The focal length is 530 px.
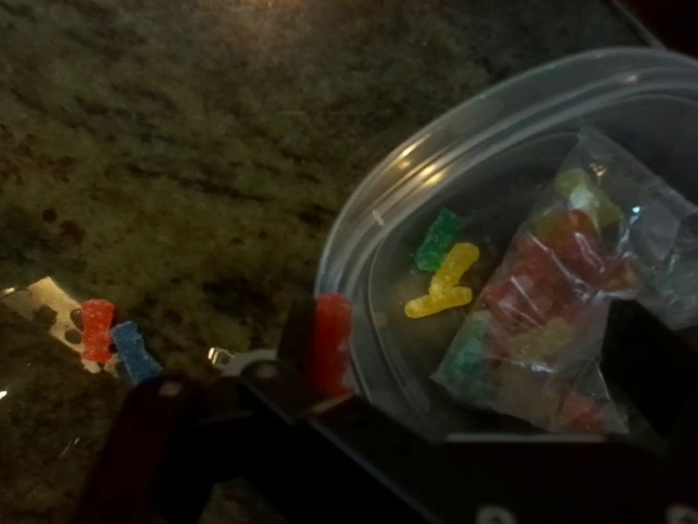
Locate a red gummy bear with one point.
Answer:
[331, 341]

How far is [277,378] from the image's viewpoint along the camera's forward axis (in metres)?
0.113

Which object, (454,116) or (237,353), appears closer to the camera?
(454,116)

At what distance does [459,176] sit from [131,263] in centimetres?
15.9

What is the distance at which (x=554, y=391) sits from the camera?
0.695 ft

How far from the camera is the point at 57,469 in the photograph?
260mm

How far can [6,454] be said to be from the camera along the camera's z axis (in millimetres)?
257

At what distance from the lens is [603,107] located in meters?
0.151

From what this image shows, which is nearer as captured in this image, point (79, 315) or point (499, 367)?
point (499, 367)

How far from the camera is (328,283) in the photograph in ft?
0.525

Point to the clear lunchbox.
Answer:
[398,156]

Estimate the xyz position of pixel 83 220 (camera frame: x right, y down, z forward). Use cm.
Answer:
(-11.5, -1.8, 23.4)

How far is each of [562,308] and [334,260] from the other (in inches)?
3.93

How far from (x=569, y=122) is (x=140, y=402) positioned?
138mm

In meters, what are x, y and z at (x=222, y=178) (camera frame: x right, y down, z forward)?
(-0.055, -0.036, 0.232)

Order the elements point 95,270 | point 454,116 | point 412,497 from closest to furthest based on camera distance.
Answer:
point 412,497
point 454,116
point 95,270

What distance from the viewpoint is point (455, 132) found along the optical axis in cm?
14.7

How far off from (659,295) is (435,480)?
0.153 meters

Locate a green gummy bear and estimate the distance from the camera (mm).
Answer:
[438, 239], 228 mm

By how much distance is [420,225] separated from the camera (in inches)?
8.94
